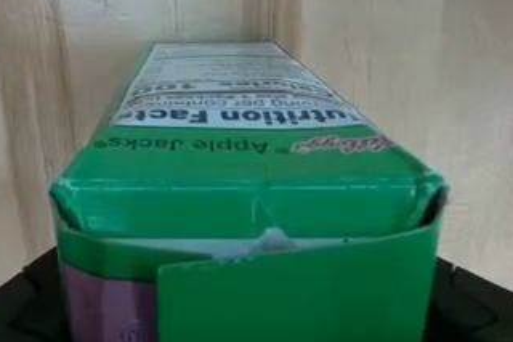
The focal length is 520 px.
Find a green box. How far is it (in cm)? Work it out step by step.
Location: (247, 209)
Opposite edges: (58, 239), (436, 239)
Apparent size = 436 - 58 = 378 px
True size ≈ 4.1 cm
Distance from the camera = focal length × true size / apparent size = 520 × 4.1 / 378 = 5.6 cm
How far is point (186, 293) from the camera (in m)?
0.055
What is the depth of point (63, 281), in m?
0.062
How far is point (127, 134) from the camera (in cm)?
7.1
